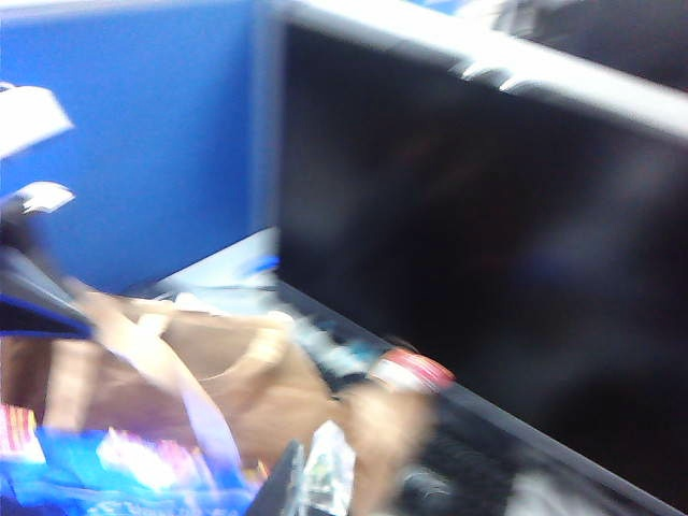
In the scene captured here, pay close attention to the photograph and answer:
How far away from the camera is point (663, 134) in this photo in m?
0.343

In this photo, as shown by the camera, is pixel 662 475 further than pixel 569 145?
Yes

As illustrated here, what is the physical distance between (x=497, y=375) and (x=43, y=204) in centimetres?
45.9

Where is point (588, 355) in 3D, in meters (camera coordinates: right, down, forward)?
(0.228, 0.094, 0.469)

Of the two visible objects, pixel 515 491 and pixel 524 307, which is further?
pixel 515 491

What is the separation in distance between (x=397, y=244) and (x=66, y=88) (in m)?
0.449

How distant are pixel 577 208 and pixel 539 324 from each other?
133 mm

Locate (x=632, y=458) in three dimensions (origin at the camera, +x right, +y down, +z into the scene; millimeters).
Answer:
(290, 207, 503)

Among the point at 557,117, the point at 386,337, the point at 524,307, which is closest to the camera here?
the point at 557,117

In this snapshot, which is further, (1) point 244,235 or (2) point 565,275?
(1) point 244,235

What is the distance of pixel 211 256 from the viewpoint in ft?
3.125

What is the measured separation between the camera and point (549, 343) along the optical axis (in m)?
0.487

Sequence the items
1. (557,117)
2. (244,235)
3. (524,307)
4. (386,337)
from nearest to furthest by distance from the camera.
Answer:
(557,117) < (524,307) < (386,337) < (244,235)

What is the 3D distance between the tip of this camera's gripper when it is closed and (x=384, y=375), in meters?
0.391

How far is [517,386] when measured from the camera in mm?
538

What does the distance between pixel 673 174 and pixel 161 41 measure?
62.5cm

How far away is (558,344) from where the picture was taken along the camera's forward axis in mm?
482

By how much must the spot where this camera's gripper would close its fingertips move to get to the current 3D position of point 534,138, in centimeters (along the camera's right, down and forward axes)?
(15.5, -13.1, 29.3)

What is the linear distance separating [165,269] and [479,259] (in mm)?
607

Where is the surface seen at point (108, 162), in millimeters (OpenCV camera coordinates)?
(-341, -132, 693)

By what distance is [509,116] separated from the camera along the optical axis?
1.283ft

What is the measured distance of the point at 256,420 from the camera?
446 mm

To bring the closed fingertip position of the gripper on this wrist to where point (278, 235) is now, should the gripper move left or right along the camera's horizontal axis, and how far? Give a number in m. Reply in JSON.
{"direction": "left", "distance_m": 0.083}

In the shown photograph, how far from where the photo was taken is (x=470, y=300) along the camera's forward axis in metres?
0.511

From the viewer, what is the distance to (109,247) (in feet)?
2.506

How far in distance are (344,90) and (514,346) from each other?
311 millimetres

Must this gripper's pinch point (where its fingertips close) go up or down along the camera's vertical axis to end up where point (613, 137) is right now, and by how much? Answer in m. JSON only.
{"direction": "up", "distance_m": 0.124}
